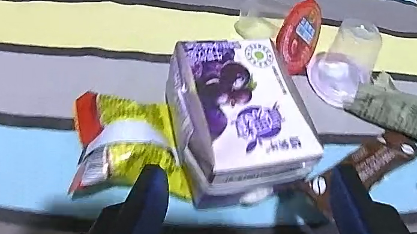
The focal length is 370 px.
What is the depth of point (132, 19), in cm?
23.0
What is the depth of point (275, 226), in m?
0.156
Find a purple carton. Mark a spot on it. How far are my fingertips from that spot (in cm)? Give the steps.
Where the fingertips would meet: pixel (251, 170), depth: about 13.1 cm
Purple carton: pixel (240, 111), depth: about 15.1 cm
Ahead = object depth - fingertip depth = 15.1 - 13.1 = 2.0 cm
Right of the fingertips: about -0.5 cm
Down from the fingertips: about -2.0 cm
Total distance = sqrt(ahead^2 + right^2 + down^2) = sqrt(2.0^2 + (-0.5)^2 + (-2.0)^2) = 2.9 cm
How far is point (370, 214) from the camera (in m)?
0.089
